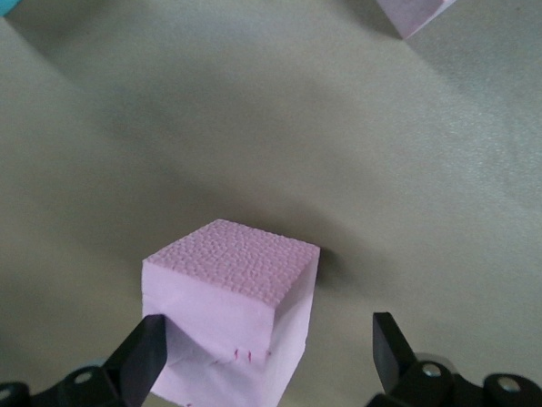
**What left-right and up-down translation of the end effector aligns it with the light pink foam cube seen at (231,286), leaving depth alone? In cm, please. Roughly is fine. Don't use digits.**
Left: one centimetre, then up: three centimetres.

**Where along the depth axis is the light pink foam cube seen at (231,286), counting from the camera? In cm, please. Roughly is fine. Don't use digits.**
Thirteen centimetres.

